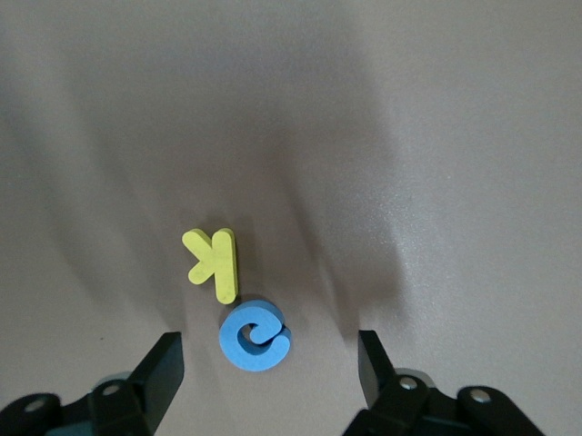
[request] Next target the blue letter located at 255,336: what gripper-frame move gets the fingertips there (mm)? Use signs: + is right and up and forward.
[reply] [-6, +7, -3]
